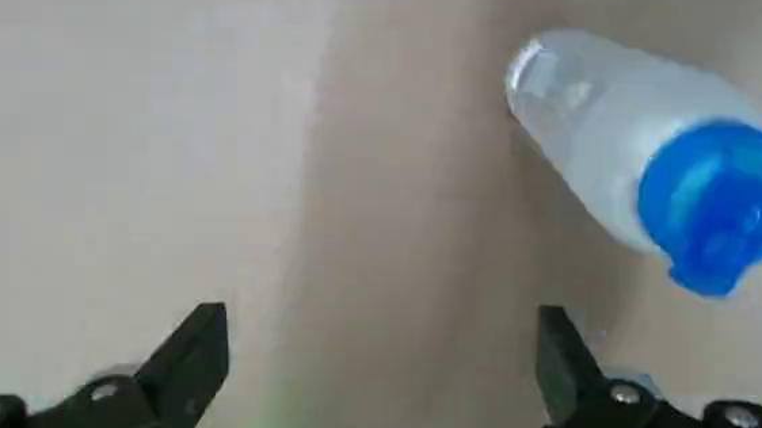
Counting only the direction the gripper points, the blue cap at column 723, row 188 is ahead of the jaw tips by 4.3 cm.
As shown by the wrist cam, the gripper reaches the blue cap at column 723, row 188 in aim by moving up.
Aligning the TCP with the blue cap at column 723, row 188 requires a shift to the right.
